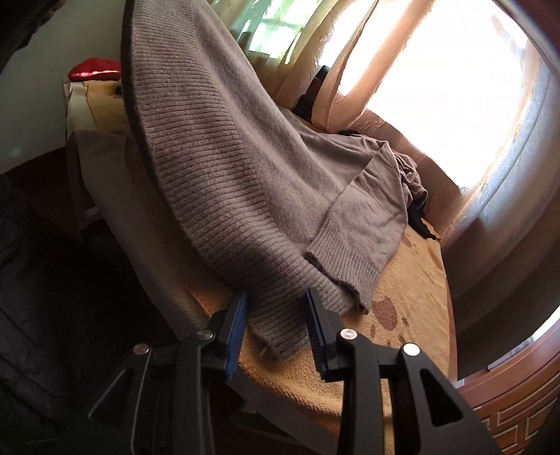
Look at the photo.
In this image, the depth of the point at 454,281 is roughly 0.54 m.
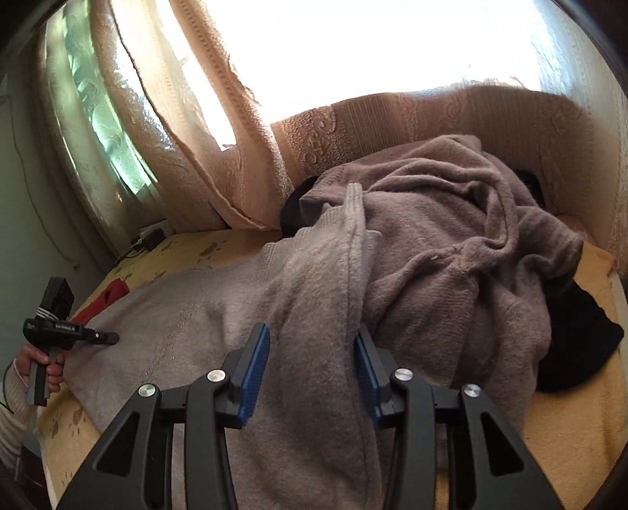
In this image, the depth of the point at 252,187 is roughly 0.32 m.
